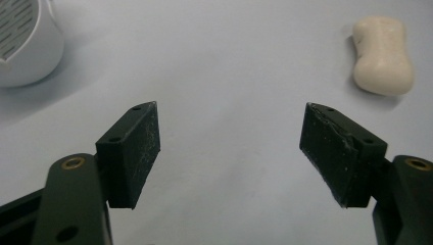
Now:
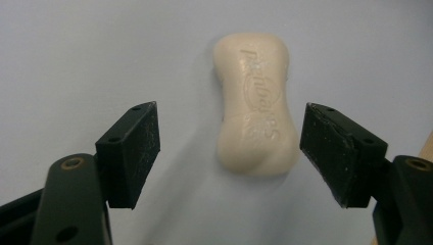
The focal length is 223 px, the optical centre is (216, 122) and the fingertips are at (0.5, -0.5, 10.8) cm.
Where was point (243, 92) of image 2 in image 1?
[381, 39]
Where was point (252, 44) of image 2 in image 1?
[386, 19]
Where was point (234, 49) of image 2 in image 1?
[375, 19]
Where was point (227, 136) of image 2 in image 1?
[366, 62]
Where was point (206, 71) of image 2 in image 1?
[342, 39]
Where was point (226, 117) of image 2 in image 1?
[365, 54]
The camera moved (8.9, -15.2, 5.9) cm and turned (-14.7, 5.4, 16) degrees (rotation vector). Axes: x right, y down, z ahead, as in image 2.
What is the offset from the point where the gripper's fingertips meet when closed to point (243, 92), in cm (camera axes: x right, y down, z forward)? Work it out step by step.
Match in image 1: (381, 39)
Lens distortion: small
Without the rotation = (381, 39) rotated by (14.7, -5.4, -16) degrees = (335, -73)
Shift in y = -73 - 92 = -165 px
Pixels from centre = -73 - 122 = -195 px
Depth = (focal length · move down - pixels from centre · move ahead) / shift = (223 · (-15.2) - (-195) · 5.9) / (-165) = (-3389.6 - (-1150.5)) / (-165) = -2239.1 / (-165) = 13.6 cm
Right of the camera = (x - centre x) · depth / focal length = (243 - 216) · 13.6 / 223 = 1.6 cm
Down from the camera = (y - centre y) · depth / focal length = (92 - 122) · 13.6 / 223 = -1.8 cm
From the fingertips = (right, down, depth) - fingertips = (1.6, -1.8, 13.6) - (0.5, -0.5, 10.8) = (1.1, -1.3, 2.8) cm
Between the fingers? no
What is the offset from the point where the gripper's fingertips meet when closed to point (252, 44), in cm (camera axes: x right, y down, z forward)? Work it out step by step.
Match in image 1: (386, 19)
Lens distortion: small
Without the rotation = (386, 19) rotated by (14.7, -5.4, -16) degrees = (338, -101)
Shift in y = -101 - 44 = -145 px
Pixels from centre = -101 - 122 = -223 px
Depth = (focal length · move down - pixels from centre · move ahead) / shift = (223 · (-15.2) - (-223) · 5.9) / (-145) = (-3389.6 - (-1315.7)) / (-145) = -2073.9 / (-145) = 14.3 cm
Right of the camera = (x - centre x) · depth / focal length = (252 - 216) · 14.3 / 223 = 2.3 cm
Down from the camera = (y - centre y) · depth / focal length = (44 - 122) · 14.3 / 223 = -5.0 cm
From the fingertips = (right, down, depth) - fingertips = (2.3, -5.0, 14.3) - (0.5, -0.5, 10.8) = (1.8, -4.5, 3.5) cm
Between the fingers? no
